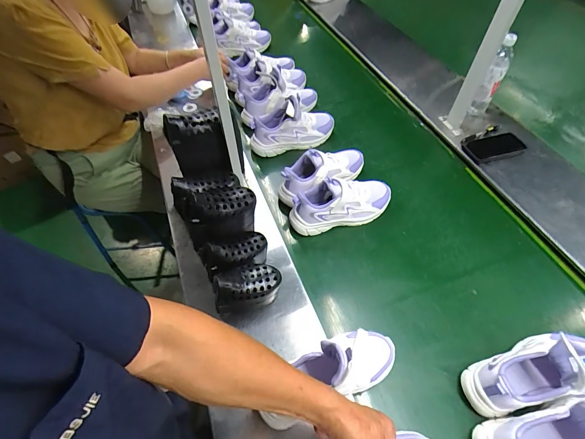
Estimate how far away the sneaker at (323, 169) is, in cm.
79.6
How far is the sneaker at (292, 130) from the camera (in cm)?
91.0
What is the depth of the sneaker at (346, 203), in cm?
75.4
